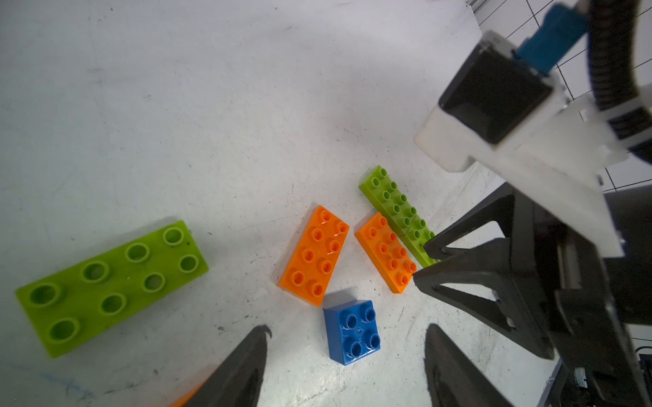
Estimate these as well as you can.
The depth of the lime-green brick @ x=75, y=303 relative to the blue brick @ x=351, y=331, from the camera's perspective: closer.
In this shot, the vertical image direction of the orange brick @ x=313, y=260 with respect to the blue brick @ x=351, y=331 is up.
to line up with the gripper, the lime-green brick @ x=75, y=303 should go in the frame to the right.
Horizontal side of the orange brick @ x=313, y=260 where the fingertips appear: right
